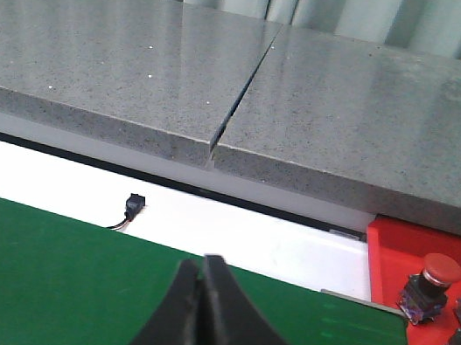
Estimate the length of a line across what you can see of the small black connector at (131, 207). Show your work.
Real size ≈ 3.6 cm
Endpoints: (125, 216), (141, 195)
Size in the image = sqrt((141 - 125)^2 + (216 - 195)^2) = 26 px
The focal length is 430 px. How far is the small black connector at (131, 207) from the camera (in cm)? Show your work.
Depth = focal length * real size / size in the image = 430 * 3.6 / 26 = 59.5 cm
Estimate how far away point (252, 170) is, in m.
0.546
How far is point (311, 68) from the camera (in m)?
0.809
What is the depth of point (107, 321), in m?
0.346
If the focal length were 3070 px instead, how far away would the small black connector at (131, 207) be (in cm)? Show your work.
Depth = focal length * real size / size in the image = 3070 * 3.6 / 26 = 425.1 cm
